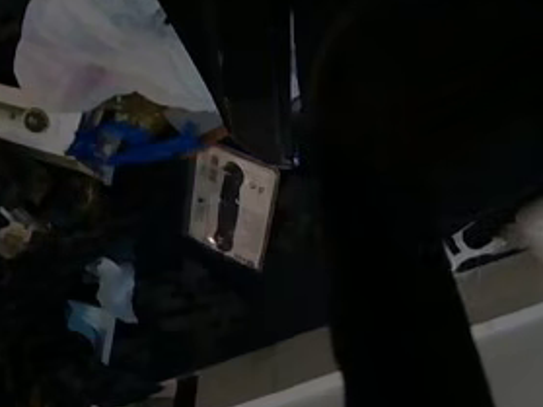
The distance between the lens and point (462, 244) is 75.1 centimeters.
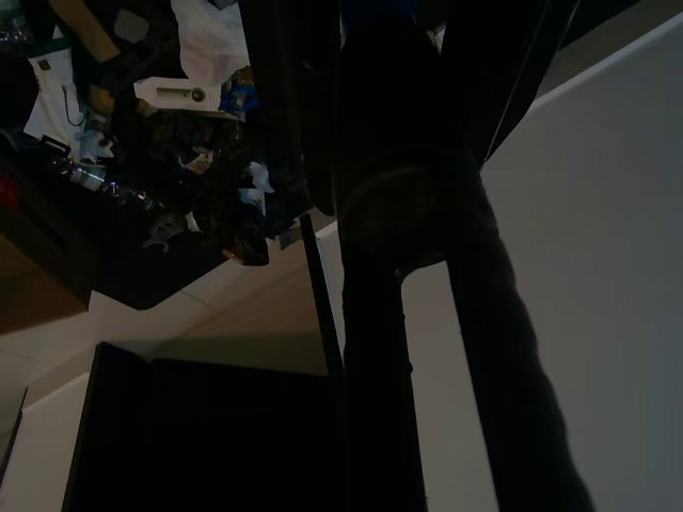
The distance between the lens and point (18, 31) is 52.8 centimeters.
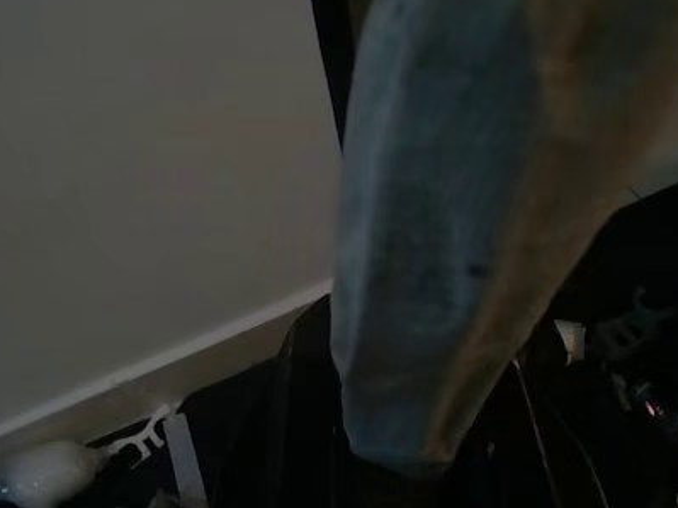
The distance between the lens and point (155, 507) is 71.3 centimeters.
